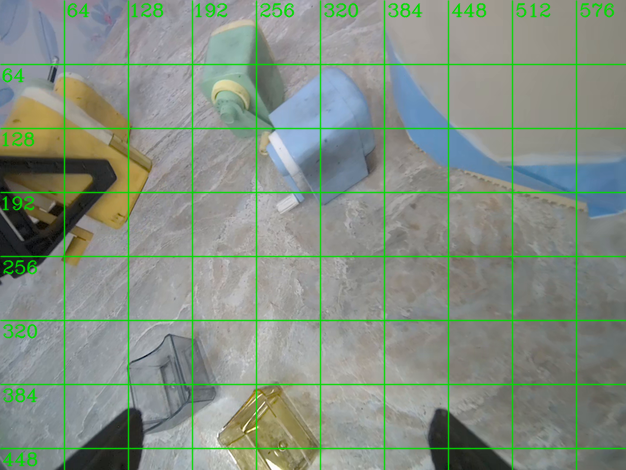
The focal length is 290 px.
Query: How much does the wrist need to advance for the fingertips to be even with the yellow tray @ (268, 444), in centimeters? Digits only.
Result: 8.4
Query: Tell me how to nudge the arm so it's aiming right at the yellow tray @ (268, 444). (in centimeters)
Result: 1.9 left, 14.0 down
